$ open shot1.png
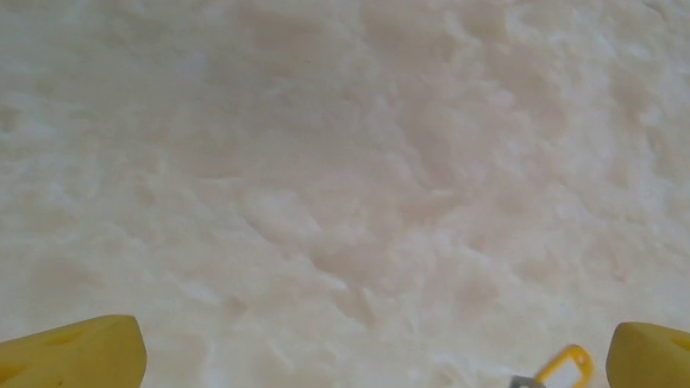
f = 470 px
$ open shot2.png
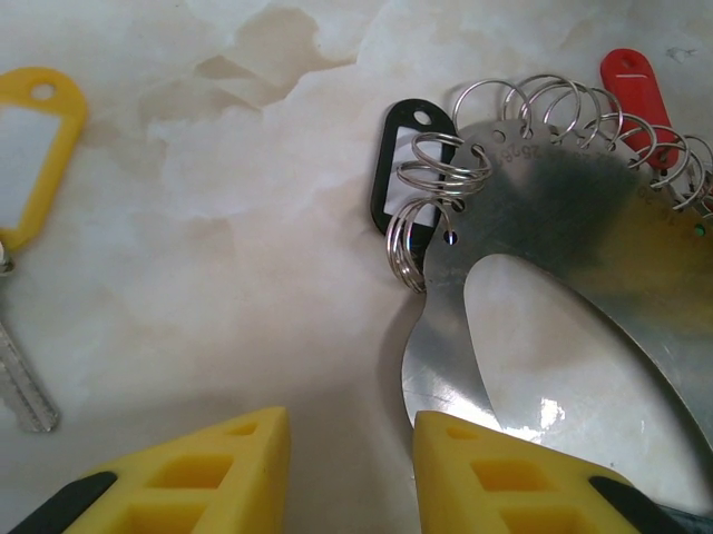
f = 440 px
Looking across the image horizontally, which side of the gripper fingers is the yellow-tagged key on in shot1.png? right
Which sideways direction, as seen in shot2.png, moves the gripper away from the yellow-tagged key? right
